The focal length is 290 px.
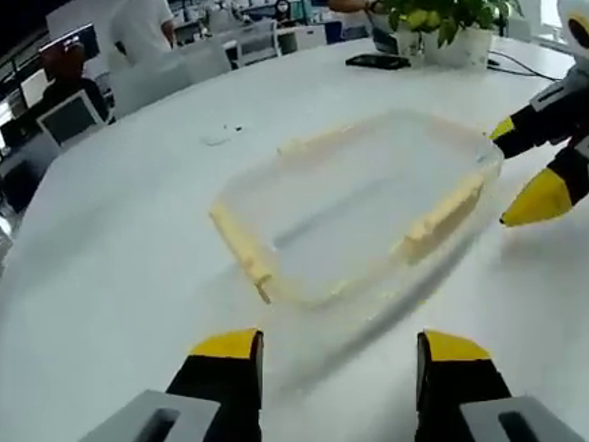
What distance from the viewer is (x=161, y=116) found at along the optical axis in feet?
2.12

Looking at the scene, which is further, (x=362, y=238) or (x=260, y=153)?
(x=260, y=153)

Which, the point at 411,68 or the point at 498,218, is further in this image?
the point at 411,68

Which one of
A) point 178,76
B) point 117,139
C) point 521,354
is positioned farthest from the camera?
point 178,76

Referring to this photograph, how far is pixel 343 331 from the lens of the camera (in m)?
0.17

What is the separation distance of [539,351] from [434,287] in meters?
0.09

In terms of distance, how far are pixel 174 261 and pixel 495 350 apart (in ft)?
0.83

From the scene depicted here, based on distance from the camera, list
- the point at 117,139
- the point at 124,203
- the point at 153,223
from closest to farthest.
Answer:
the point at 153,223 < the point at 124,203 < the point at 117,139

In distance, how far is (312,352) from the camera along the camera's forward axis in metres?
0.16

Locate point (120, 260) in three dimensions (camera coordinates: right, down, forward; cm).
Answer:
(-18.2, 4.3, 25.7)

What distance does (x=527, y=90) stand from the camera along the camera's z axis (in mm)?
411

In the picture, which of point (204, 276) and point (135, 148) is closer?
point (204, 276)

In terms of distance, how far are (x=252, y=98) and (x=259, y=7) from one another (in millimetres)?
4943

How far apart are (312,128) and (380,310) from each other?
286mm

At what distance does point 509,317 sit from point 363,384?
0.10 metres

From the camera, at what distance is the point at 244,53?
105.84 inches

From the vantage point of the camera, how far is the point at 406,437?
0.353ft

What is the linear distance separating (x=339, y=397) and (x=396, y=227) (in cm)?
13.7

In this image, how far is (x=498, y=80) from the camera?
46.3 cm

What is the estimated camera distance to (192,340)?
178mm

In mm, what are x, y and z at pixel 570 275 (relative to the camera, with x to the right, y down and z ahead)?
(199, 46, 135)

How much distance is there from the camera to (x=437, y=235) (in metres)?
0.13

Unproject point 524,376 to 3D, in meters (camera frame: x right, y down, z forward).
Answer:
(0.124, 0.093, 0.106)
